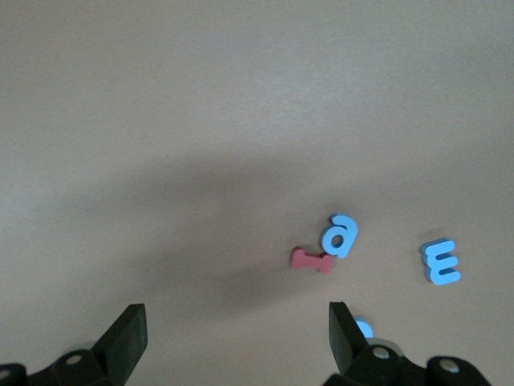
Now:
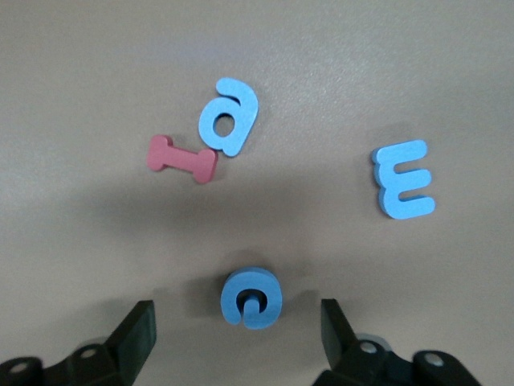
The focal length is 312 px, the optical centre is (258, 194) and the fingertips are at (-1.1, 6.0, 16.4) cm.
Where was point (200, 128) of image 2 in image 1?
[323, 243]
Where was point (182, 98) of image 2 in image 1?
[308, 225]
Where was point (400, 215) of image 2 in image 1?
[439, 282]
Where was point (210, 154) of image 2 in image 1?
[329, 258]
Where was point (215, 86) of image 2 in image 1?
[331, 220]
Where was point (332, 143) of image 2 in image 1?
[399, 244]
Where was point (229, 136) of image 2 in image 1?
[340, 247]
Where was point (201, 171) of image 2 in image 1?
[324, 268]
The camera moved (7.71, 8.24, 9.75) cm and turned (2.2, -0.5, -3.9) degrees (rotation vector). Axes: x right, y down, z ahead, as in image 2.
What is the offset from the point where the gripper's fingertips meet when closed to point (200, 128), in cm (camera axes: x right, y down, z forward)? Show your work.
In image 1: (323, 243)
Lens distortion: small
With the camera's turn undone = (323, 243) rotated by (-2.2, 0.5, 3.9) degrees = (322, 260)
Disparity in y = 260 - 128 = 132 px
Pixels from centre = 260 - 194 = 66 px
Depth = (focal length * move down - pixels from centre * move ahead) / disparity = (312 * 8.24 - 66 * 9.75) / 132 = (2570.88 - 643.5) / 132 = 1927.38 / 132 = 14.6 cm
Right of the camera = (x - centre x) * depth / focal length = (200 - 258) * 14.6 / 312 = -2.7 cm
Down from the camera = (y - centre y) * depth / focal length = (128 - 194) * 14.6 / 312 = -3.1 cm
Offset = (right, down, depth) - fingertips = (-2.7, -3.1, 14.6) - (-1.1, 6.0, 16.4) = (-1.6, -9.1, -1.8) cm
Between the fingers? no
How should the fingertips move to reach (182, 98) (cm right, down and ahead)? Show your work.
In image 1: (308, 225)
Lens distortion: small
With the camera's turn undone = (308, 225) rotated by (-2.2, 0.5, 3.9) degrees = (308, 241)
Disparity in y = 241 - 98 = 143 px
Pixels from centre = 241 - 194 = 47 px
Depth = (focal length * move down - pixels from centre * move ahead) / disparity = (312 * 8.24 - 47 * 9.75) / 143 = (2570.88 - 458.25) / 143 = 2112.63 / 143 = 14.8 cm
Right of the camera = (x - centre x) * depth / focal length = (182 - 258) * 14.8 / 312 = -3.6 cm
Down from the camera = (y - centre y) * depth / focal length = (98 - 194) * 14.8 / 312 = -4.6 cm
Offset = (right, down, depth) - fingertips = (-3.6, -4.6, 14.8) - (-1.1, 6.0, 16.4) = (-2.5, -10.6, -1.6) cm
Between the fingers? no
